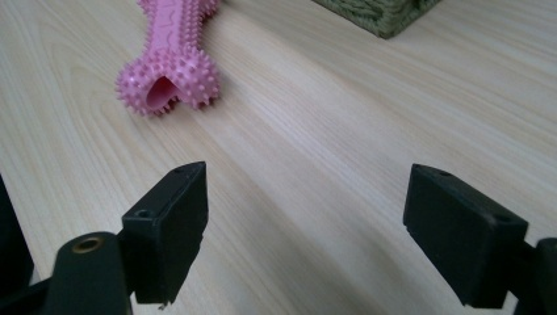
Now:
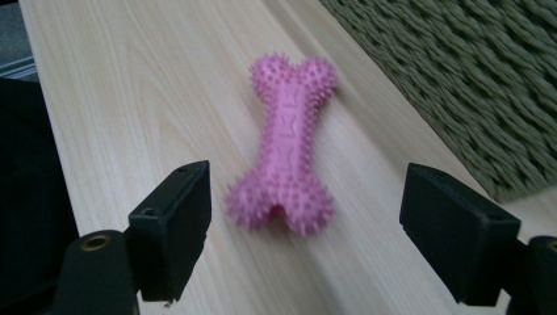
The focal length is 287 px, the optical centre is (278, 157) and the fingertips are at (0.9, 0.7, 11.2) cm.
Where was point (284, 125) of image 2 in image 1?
[163, 19]
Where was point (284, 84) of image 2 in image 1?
out of view
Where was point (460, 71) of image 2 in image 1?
out of view
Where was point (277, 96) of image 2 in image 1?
[157, 3]
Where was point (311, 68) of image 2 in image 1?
out of view
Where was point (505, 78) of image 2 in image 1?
out of view
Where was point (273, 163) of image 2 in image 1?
[154, 46]
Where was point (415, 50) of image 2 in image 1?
out of view
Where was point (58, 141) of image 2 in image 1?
out of view
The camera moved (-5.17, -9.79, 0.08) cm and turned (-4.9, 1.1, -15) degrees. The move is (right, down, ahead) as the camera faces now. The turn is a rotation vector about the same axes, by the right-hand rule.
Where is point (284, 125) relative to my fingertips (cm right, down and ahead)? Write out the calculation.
In image 1: (163, 19)
Lens distortion: small
Without the rotation = (163, 19) rotated by (4.9, -1.1, 15) degrees = (196, -41)
Parallax in y = -41 - 125 = -166 px
Pixels from centre = -41 - 157 = -198 px
Depth = (focal length × move down - pixels from centre × move ahead) / parallax = (287 × (-9.79) - (-198) × 0.08) / (-166) = (-2809.73 - (-15.84)) / (-166) = -2793.89 / (-166) = 16.8 cm
Right of the camera = (x - centre x) × depth / focal length = (284 - 278) × 16.8 / 287 = 0.4 cm
Down from the camera = (y - centre y) × depth / focal length = (125 - 157) × 16.8 / 287 = -1.9 cm
Offset = (right, down, depth) - fingertips = (0.4, -1.9, 16.8) - (0.9, 0.7, 11.2) = (-0.5, -2.6, 5.6) cm
Between the fingers? no
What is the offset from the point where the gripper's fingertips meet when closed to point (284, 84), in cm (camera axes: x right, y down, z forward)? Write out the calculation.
In image 1: out of view, so can't triangulate
Depth by eye ≈ 17.9 cm
Right of the camera = (x - centre x) × depth / focal length = (284 - 278) × 17.9 / 287 = 0.4 cm
Down from the camera = (y - centre y) × depth / focal length = (84 - 157) × 17.9 / 287 = -4.6 cm
Offset = (right, down, depth) - fingertips = (0.4, -4.6, 17.9) - (0.9, 0.7, 11.2) = (-0.5, -5.3, 6.7) cm
Between the fingers? no
